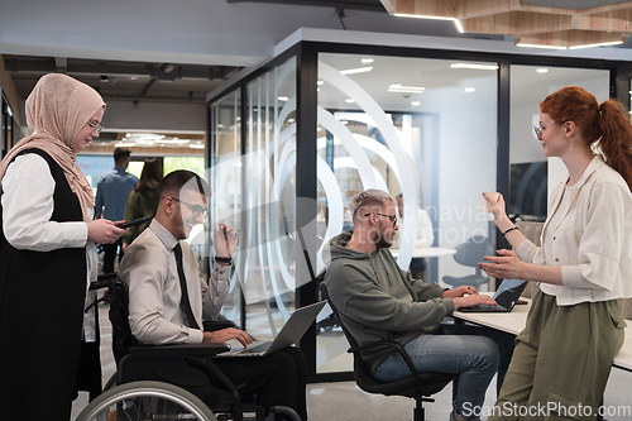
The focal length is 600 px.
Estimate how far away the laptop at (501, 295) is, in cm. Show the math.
Endpoints: (458, 310), (528, 281)
True size ≈ 36.1 cm
Apparent size = √((528 − 458)² + (310 − 281)²) = 76 px
Depth = focal length × true size / apparent size = 600 × 36.1 / 76 = 285.0 cm
